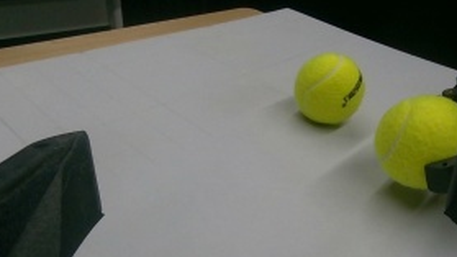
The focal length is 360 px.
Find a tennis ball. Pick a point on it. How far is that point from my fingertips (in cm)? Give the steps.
Where the fingertips would meet: pixel (273, 151), depth ≈ 10.8 cm
Tennis ball: pixel (425, 125), depth ≈ 22.6 cm
Ahead = object depth - fingertip depth = 22.6 - 10.8 = 11.8 cm
Right of the fingertips ≈ 10.2 cm
Down from the fingertips ≈ -2.2 cm
Straight-line distance = sqrt(ahead^2 + right^2 + down^2) = sqrt(11.8^2 + 10.2^2 + (-2.2)^2) = 15.8 cm
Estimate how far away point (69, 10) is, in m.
1.437
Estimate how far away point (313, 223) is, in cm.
24.8
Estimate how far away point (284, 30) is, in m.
0.579
